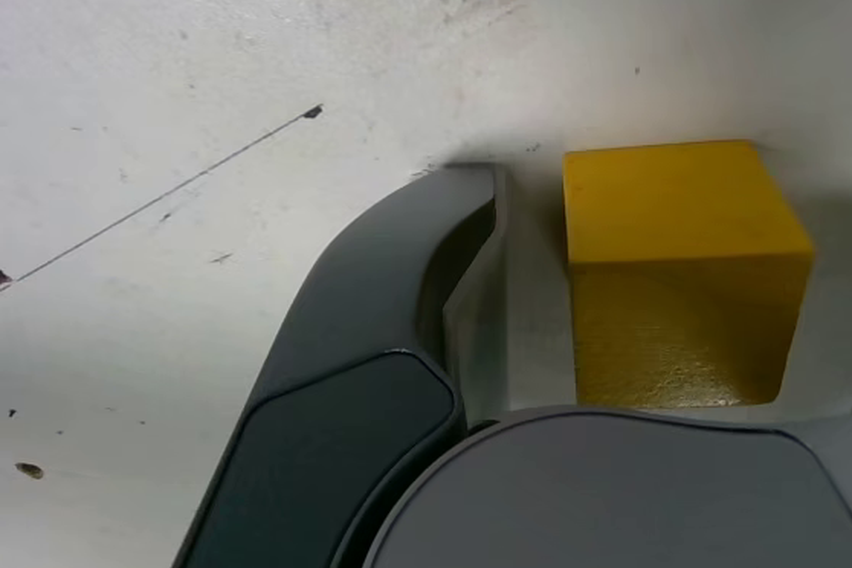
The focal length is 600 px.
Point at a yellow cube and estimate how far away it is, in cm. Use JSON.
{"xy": [684, 274], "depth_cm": 9.9}
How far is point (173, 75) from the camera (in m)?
0.12
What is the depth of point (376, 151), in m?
0.13
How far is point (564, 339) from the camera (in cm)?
16.6
